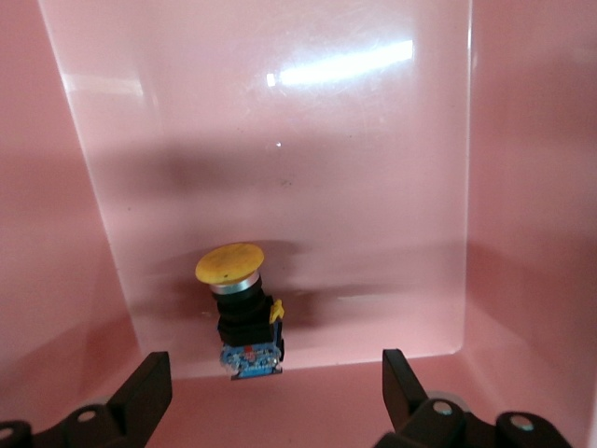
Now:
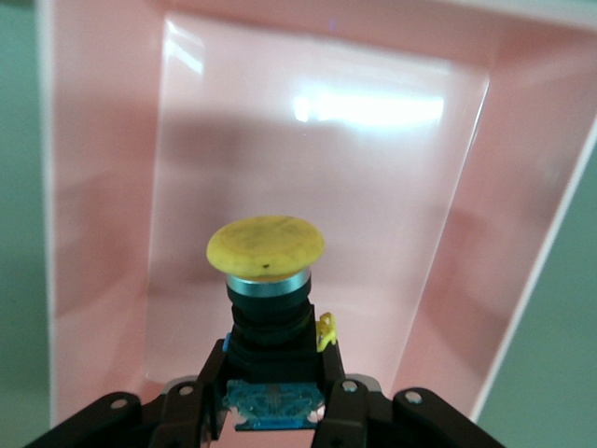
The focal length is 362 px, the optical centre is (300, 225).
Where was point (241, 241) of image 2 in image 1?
moved
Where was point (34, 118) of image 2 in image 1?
out of view
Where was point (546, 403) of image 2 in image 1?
out of view
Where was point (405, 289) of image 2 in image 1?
[432, 159]
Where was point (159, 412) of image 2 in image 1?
on the gripper
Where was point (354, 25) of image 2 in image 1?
out of view
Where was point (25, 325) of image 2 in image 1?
out of view
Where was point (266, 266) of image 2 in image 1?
moved
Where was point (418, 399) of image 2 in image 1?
on the gripper
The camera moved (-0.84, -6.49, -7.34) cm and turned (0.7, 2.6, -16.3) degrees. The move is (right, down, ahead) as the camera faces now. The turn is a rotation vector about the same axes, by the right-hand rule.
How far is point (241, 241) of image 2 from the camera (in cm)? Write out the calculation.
In image 1: it moved, so can't triangulate
Depth ≈ 12.2 cm
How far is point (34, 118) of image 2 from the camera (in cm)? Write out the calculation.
In image 1: out of view, so can't triangulate
Depth ≈ 26.2 cm
